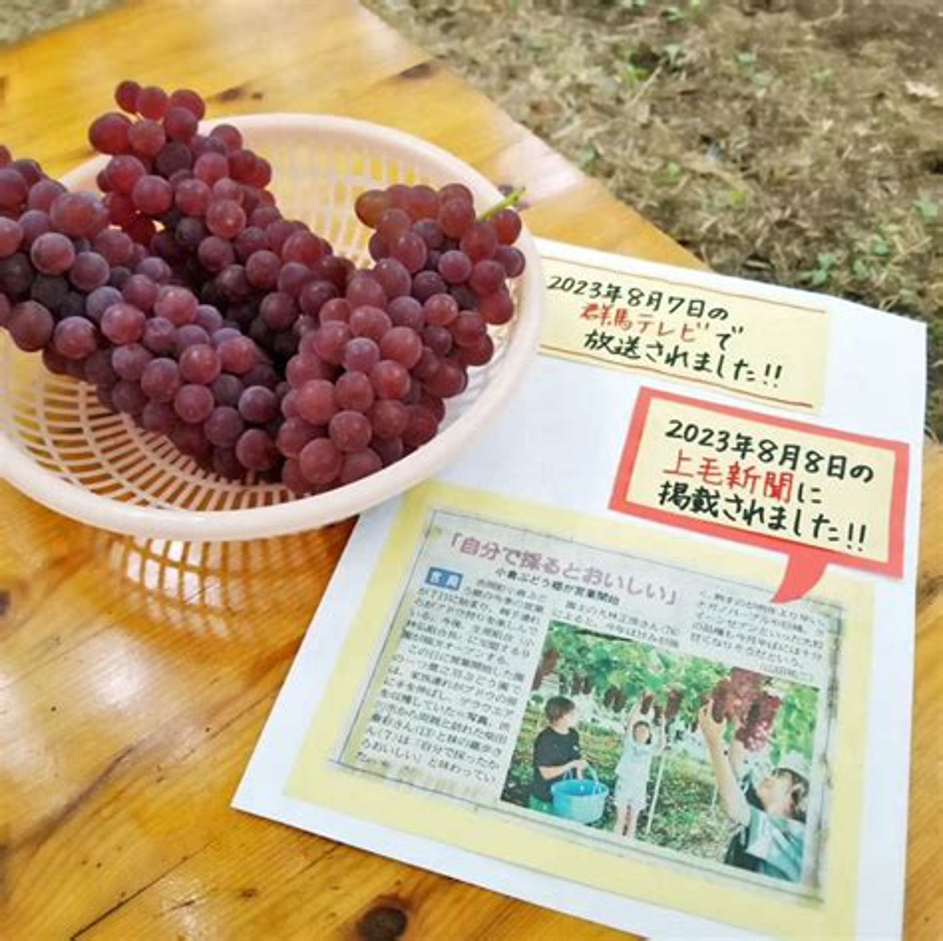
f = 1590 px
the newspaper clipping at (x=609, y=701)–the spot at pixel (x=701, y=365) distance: 18cm
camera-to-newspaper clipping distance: 59cm
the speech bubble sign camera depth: 66cm
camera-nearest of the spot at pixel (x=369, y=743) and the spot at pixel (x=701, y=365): The spot at pixel (x=369, y=743)
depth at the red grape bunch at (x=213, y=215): 63cm
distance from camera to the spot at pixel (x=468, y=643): 61cm
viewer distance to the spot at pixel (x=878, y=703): 59cm
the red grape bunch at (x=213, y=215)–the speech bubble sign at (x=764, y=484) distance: 25cm
